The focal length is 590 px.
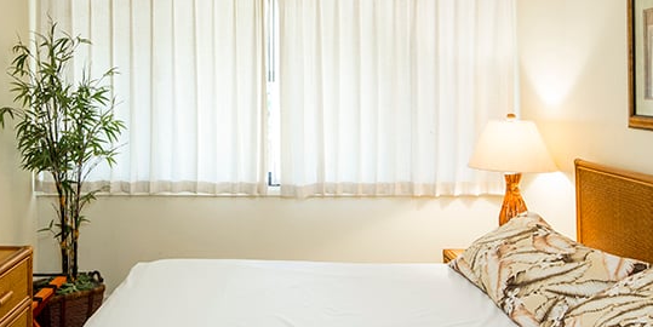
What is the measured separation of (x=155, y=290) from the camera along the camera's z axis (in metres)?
2.51

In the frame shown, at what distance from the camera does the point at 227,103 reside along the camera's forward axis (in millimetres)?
3909

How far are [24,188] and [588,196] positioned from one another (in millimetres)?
3399

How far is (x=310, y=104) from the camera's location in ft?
12.9

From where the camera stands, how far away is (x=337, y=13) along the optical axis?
3.84 meters

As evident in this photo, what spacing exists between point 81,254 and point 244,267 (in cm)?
172

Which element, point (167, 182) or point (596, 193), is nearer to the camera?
point (596, 193)

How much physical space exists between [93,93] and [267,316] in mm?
2239

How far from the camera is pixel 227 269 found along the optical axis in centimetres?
280

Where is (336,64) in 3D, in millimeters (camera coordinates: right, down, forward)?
(63, -653, 3858)

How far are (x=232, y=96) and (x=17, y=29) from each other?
141 centimetres

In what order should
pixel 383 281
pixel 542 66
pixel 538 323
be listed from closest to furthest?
pixel 538 323
pixel 383 281
pixel 542 66

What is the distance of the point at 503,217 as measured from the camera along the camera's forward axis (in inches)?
135

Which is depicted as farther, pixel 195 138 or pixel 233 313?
pixel 195 138

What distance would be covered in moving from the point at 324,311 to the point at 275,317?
196mm

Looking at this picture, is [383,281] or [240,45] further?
[240,45]

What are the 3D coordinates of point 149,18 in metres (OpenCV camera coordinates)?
(-1.18, -0.96, 3.86)

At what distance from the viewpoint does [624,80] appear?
2695 millimetres

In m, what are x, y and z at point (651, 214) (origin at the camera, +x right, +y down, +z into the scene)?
(1.32, 0.21, 2.41)

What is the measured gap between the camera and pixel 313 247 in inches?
158

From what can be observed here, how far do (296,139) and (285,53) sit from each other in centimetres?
57

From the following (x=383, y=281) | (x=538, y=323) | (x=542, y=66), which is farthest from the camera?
(x=542, y=66)

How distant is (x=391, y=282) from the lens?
105 inches
